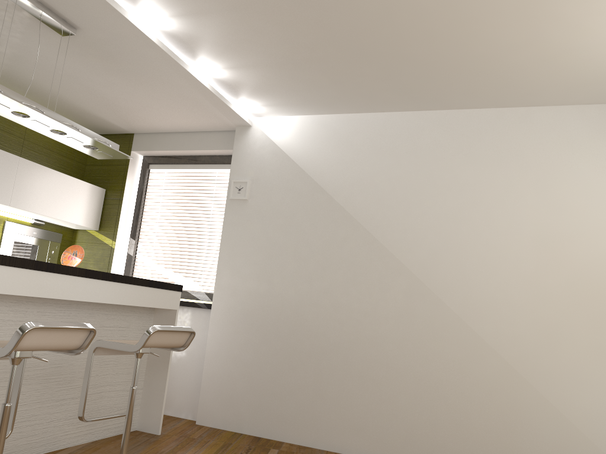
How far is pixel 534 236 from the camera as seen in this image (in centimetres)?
382

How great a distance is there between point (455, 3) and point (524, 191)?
5.38 ft

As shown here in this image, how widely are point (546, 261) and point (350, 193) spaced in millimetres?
1575

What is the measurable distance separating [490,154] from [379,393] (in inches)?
79.5

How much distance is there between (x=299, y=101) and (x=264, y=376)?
7.55 ft

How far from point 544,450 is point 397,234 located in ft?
5.91

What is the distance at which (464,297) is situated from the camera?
391cm

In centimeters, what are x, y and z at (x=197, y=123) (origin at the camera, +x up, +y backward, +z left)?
(97, -492, 98)

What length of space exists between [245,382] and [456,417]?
1.69 metres

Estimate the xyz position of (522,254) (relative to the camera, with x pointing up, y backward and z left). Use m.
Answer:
(-0.20, -3.83, -1.60)

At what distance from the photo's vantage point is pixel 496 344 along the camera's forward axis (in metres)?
3.77

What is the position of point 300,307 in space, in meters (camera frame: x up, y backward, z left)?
(-0.67, -4.33, 0.02)

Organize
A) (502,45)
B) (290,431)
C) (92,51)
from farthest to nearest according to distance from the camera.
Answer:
1. (290,431)
2. (92,51)
3. (502,45)

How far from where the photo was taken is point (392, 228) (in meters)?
4.20

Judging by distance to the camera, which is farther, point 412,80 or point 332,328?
point 332,328

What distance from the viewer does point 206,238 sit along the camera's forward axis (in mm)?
5119

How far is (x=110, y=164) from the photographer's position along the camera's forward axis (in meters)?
5.48

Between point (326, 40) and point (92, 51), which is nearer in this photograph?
point (326, 40)

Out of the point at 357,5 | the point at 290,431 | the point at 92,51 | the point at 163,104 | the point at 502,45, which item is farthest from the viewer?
the point at 163,104

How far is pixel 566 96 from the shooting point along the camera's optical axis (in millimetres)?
3789

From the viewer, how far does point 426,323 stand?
3.96 meters

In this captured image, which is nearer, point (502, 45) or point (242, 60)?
point (502, 45)

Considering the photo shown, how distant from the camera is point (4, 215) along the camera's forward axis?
4.66 metres
